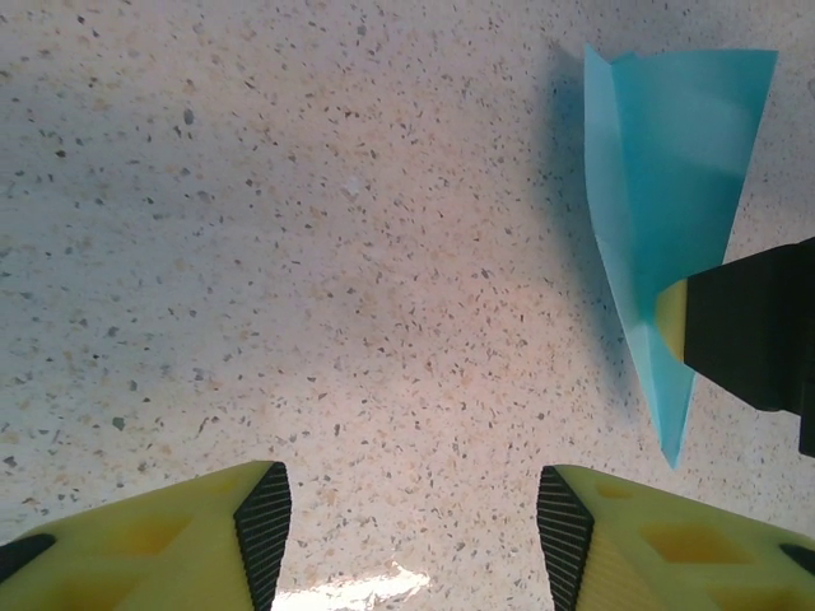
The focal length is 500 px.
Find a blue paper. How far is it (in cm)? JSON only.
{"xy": [671, 117], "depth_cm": 24.2}
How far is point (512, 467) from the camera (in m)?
0.227
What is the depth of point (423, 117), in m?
0.221
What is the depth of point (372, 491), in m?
0.193
